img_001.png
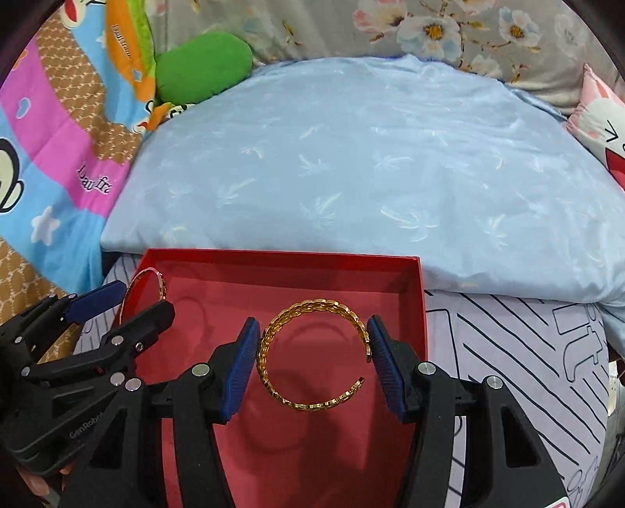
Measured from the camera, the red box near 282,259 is 174 mm away.
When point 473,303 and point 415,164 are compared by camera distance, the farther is point 415,164.
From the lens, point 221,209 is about 228 mm away.
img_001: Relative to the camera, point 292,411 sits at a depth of 147 mm.
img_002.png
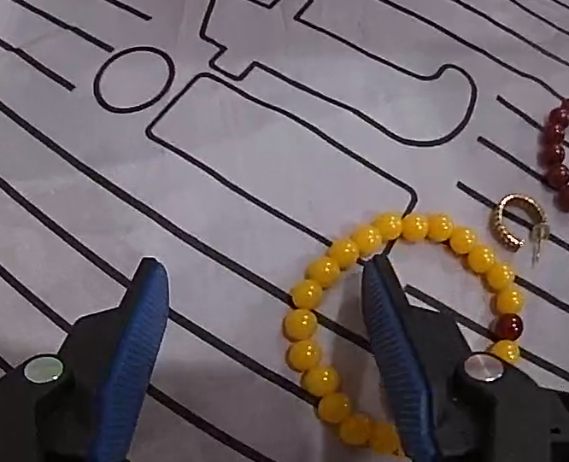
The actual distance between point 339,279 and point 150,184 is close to 56 mm.
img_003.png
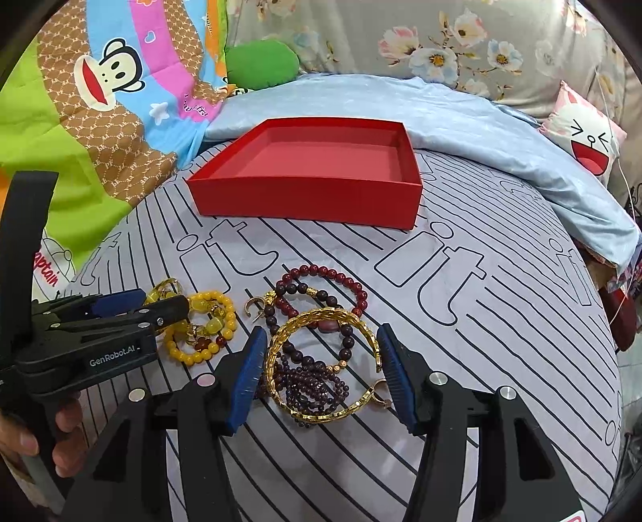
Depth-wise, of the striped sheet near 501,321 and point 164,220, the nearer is the striped sheet near 501,321.
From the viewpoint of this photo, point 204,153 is 415 mm away.
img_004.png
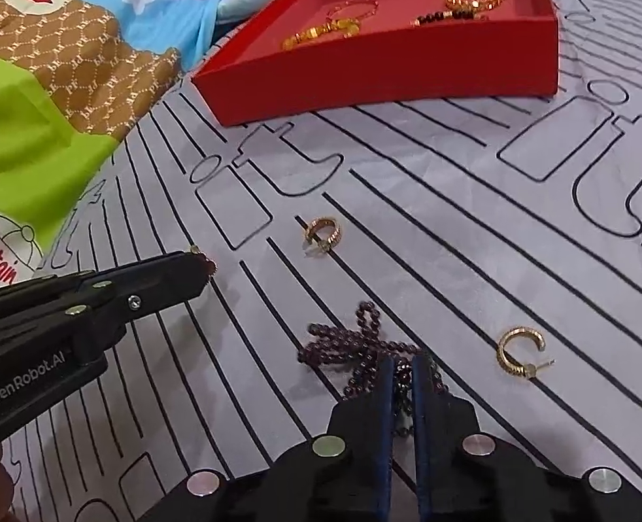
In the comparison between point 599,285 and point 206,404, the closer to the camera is point 599,285.
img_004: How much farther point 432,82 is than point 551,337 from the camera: 86 mm.
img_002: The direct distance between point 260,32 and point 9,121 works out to 86 mm.
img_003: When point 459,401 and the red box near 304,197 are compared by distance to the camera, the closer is point 459,401.
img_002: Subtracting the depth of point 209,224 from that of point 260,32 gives 27 mm.
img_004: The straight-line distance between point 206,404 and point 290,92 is 193 mm.
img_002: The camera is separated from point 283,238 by 137 mm.
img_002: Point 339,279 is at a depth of 134 mm.
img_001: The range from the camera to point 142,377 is 167 mm.
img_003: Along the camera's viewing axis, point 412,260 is 204 mm out.
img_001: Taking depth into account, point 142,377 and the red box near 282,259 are 178 mm apart.
